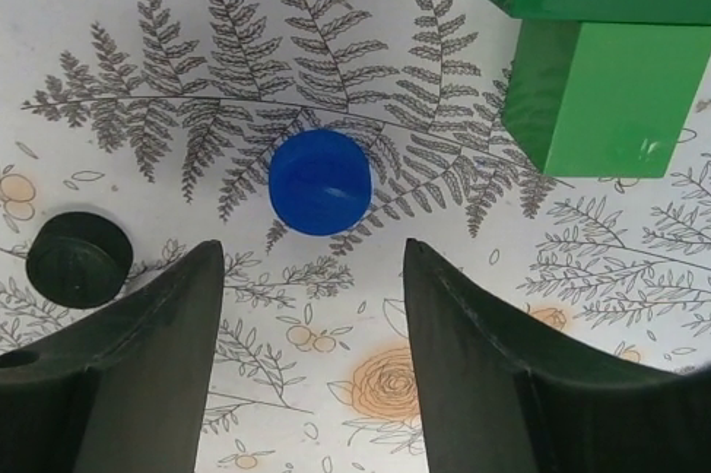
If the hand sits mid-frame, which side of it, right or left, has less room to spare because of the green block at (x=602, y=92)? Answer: right
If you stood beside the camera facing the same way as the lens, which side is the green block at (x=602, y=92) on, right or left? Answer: right
